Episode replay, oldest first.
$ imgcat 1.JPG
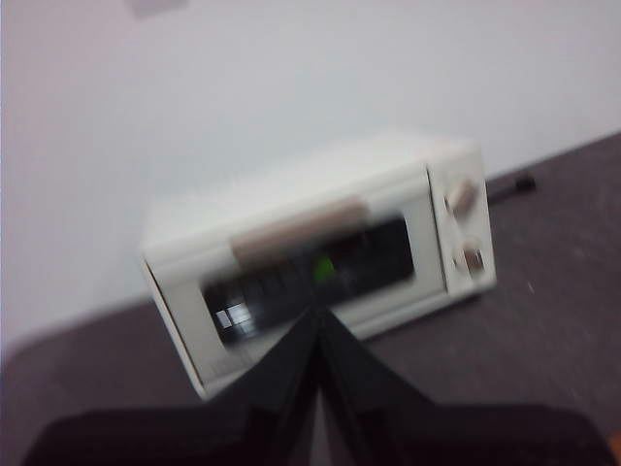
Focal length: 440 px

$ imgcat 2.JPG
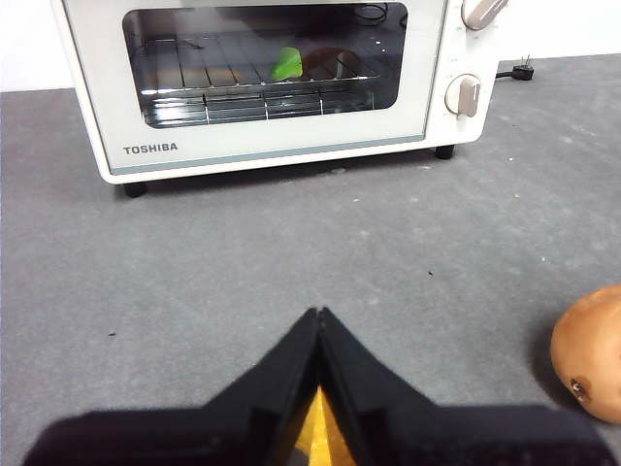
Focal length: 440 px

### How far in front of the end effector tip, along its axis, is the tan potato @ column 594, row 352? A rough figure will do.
I'd say 3 inches.

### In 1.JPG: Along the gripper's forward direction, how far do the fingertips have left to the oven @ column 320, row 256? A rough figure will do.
12 inches more.

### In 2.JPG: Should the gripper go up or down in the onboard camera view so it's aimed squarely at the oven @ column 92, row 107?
Up, in the image.

